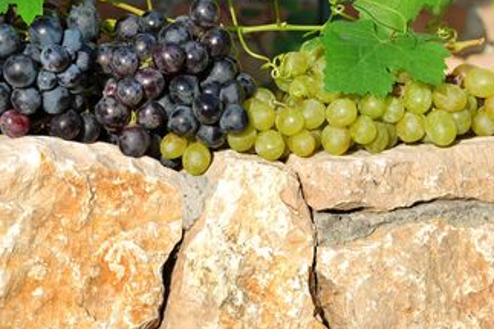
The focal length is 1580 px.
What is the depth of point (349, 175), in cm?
93.3
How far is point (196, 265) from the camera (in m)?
0.927
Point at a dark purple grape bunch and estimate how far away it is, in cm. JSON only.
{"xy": [172, 81], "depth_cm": 92.9}
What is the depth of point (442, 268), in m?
0.948
